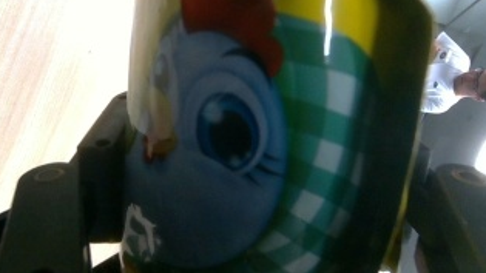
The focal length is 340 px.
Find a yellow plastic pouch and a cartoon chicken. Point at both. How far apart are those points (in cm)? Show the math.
Yellow plastic pouch: pixel (283, 31), depth ≈ 5.8 cm
Cartoon chicken: pixel (205, 159), depth ≈ 6.5 cm
Offset across the image ≈ 2.7 cm
Depth offset = 6.5 - 5.8 = 0.7 cm
Straight-line distance = √(offset across the image² + depth offset²) = √(2.7² + 0.7²) = 2.8 cm
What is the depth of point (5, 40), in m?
0.18
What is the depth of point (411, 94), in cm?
6.1
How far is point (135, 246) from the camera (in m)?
0.07
